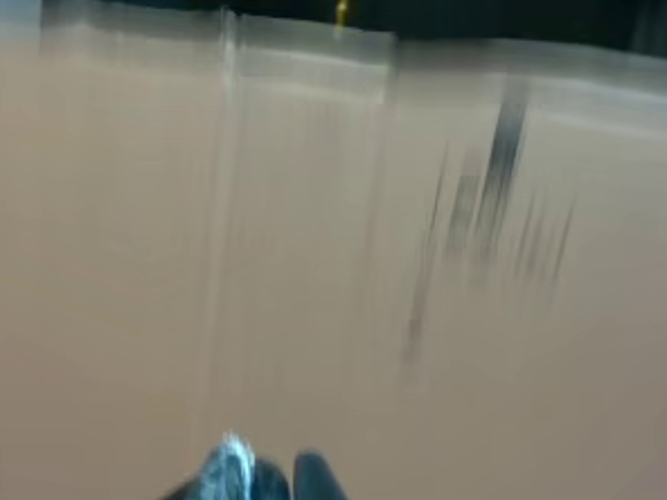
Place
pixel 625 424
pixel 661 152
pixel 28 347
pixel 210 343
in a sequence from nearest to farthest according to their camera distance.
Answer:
1. pixel 661 152
2. pixel 625 424
3. pixel 210 343
4. pixel 28 347

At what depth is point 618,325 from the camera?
0.579 metres

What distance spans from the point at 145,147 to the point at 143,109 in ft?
0.116

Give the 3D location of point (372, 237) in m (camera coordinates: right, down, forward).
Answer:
(0.032, -0.011, 0.622)

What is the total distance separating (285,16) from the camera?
7.141 ft

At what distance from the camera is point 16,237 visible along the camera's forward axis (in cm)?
72.6

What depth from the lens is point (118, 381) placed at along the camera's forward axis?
723 mm

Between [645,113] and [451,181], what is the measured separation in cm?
14.9

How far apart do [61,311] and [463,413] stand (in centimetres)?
40.3

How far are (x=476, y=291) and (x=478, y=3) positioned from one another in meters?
1.621

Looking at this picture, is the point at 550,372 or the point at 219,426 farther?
the point at 219,426

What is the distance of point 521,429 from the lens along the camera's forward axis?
2.025 feet

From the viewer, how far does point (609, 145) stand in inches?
21.87

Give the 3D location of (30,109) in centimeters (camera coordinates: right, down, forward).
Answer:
(-29.8, -13.9, 69.4)

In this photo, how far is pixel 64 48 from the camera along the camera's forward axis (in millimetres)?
672

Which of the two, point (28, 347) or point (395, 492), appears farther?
point (28, 347)

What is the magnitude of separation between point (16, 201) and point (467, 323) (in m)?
0.456

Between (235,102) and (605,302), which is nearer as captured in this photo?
(605,302)

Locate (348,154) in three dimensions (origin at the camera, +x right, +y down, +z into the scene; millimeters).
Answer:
(11, -81, 615)

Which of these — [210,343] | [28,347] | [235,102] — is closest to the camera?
[235,102]

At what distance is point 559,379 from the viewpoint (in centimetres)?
60.1

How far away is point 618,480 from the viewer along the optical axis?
603 millimetres

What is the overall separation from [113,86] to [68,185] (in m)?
0.110
